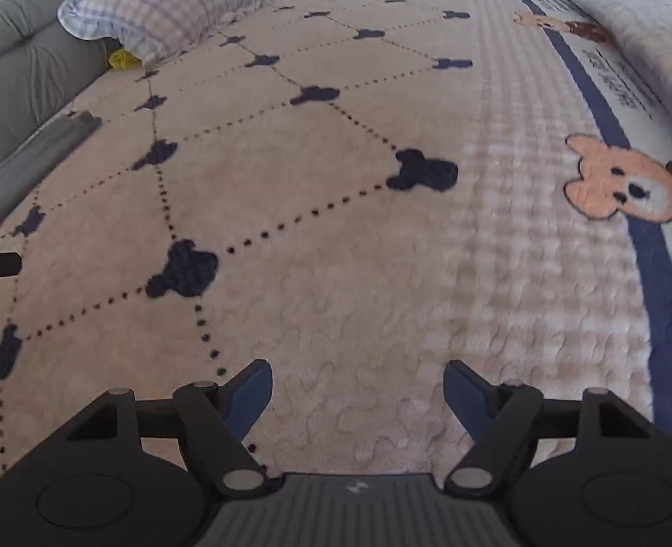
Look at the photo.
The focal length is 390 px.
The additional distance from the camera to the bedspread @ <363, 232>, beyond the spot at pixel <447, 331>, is 6.3 cm.
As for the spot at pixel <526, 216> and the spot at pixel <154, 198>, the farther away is the spot at pixel <154, 198>.
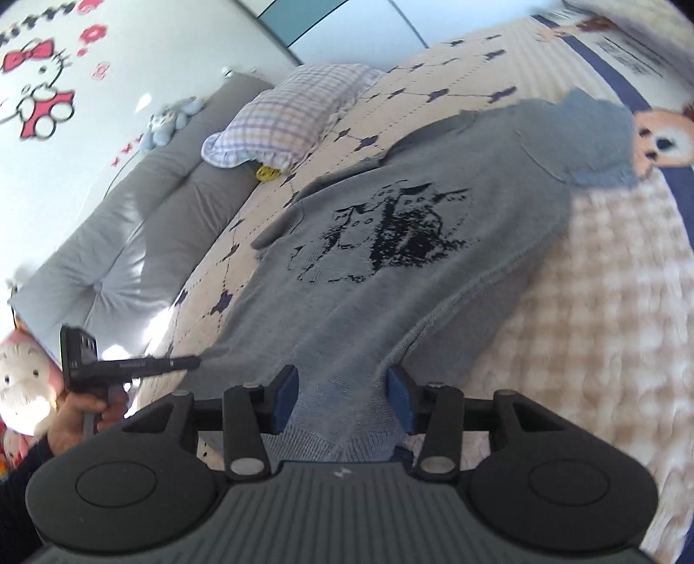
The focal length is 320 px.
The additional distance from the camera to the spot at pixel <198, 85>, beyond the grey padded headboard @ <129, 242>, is 40.5 cm.
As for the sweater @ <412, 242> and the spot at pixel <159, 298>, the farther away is the spot at pixel <159, 298>.
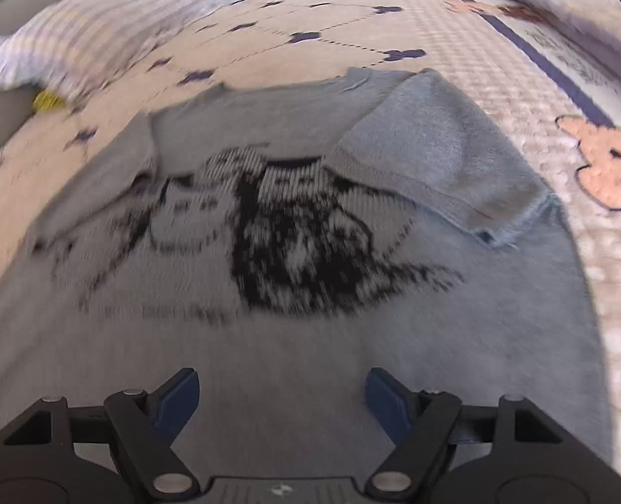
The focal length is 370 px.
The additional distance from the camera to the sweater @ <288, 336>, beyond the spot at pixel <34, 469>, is 13.4 cm.
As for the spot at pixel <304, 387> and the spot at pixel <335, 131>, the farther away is the spot at pixel <335, 131>.
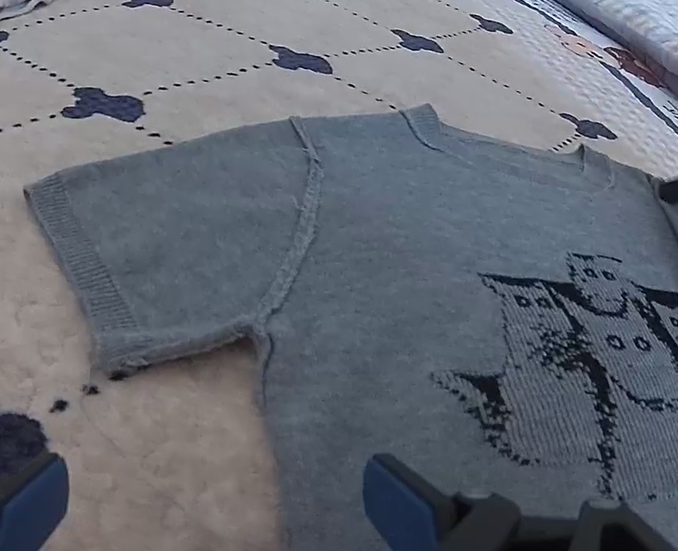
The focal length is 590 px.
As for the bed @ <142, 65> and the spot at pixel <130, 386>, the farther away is the bed @ <142, 65>.
